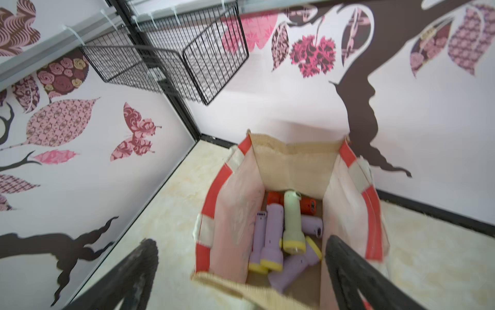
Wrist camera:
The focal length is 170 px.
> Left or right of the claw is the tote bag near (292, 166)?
right
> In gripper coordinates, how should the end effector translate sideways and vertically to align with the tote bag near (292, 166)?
101 mm right, then 99 mm down
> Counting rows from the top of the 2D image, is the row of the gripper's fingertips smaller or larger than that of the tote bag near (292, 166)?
larger
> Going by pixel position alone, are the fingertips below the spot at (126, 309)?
no
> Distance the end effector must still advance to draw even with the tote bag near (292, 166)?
approx. 239 mm
